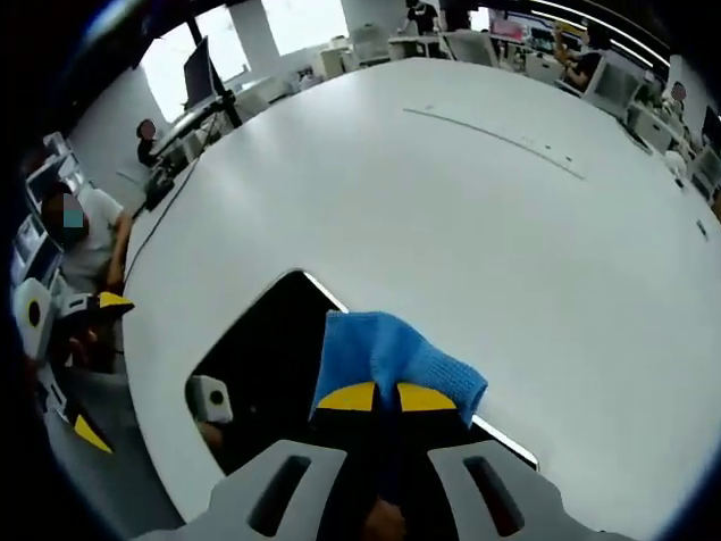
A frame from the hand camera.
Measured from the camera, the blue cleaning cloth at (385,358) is 4.4 inches away.
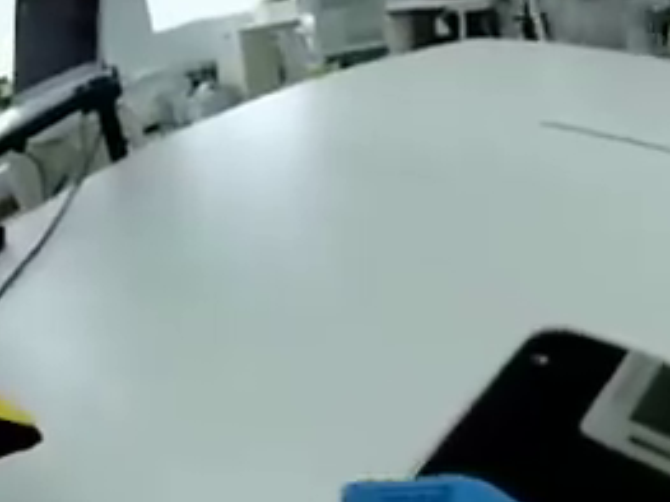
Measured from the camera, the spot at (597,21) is 67.0 inches away.
